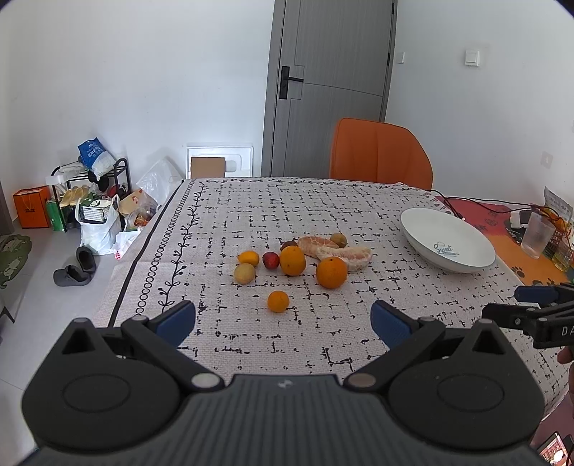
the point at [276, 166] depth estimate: 186.3 cm
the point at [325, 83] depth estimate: 159.3 cm
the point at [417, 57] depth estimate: 124.4 cm
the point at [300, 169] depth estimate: 189.8 cm
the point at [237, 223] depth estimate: 45.7 cm
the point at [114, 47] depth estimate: 119.3 cm
